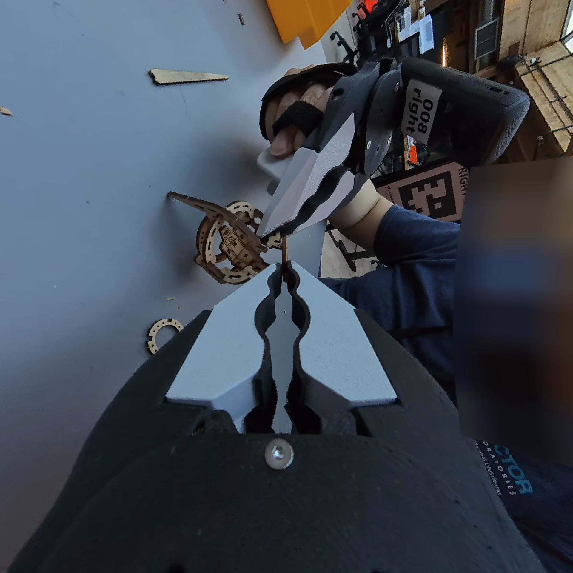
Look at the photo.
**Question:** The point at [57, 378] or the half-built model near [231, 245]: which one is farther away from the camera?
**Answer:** The half-built model near [231, 245], I'd say.

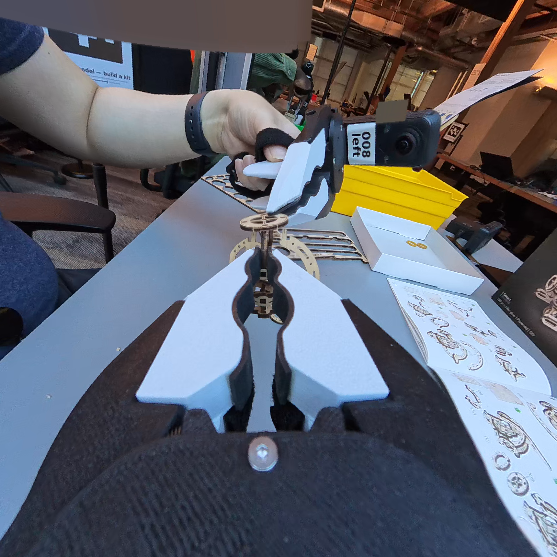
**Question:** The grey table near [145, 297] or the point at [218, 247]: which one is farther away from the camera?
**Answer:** The point at [218, 247], I'd say.

